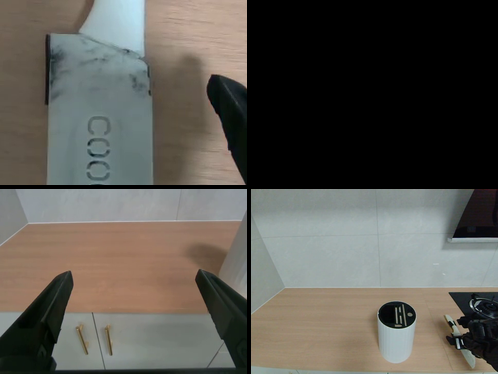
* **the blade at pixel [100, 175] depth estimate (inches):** 4.7
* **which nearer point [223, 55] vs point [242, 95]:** point [242, 95]
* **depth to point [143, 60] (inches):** 5.6
